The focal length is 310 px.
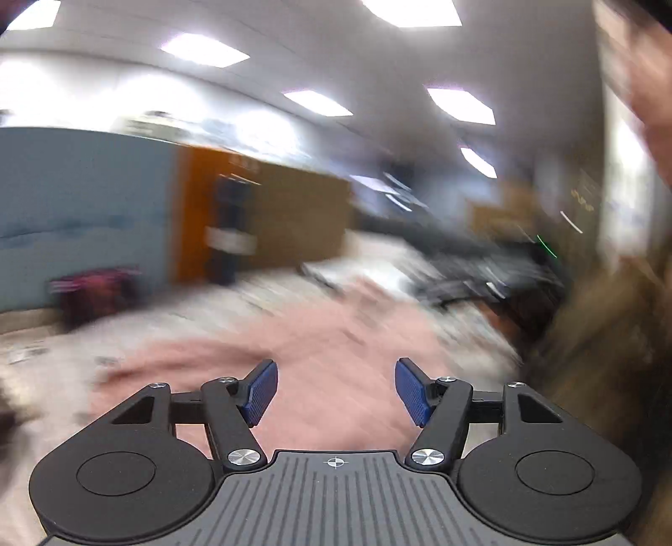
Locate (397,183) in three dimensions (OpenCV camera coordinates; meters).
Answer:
(1.163, -1.953, 5.725)

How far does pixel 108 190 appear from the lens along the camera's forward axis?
13.81 inches

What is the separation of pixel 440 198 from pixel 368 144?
1.752 m

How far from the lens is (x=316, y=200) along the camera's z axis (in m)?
0.843

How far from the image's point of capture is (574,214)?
9.429ft

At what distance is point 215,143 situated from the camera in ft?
13.508

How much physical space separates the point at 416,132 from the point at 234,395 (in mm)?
5729

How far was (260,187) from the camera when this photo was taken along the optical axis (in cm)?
71.3

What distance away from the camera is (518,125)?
3411mm

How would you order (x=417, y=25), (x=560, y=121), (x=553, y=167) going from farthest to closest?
(x=553, y=167), (x=560, y=121), (x=417, y=25)

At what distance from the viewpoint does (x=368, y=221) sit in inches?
94.42

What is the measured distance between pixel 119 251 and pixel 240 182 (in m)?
0.259

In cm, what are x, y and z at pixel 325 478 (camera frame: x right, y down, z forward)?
(-0.2, 3.9, 5.5)

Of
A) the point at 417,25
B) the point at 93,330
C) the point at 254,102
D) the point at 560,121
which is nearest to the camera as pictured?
the point at 93,330

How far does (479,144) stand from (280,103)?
136.29 inches

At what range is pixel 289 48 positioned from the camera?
8.920 feet

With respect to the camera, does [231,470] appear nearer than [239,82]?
Yes

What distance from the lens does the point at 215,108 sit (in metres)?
3.903

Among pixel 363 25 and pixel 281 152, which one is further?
pixel 281 152

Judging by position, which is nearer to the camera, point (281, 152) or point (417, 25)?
point (417, 25)

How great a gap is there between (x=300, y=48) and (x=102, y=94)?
2.427 metres

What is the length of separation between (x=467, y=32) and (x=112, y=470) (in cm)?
302.1

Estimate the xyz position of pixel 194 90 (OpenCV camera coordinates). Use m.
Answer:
(-2.007, -2.777, 3.491)
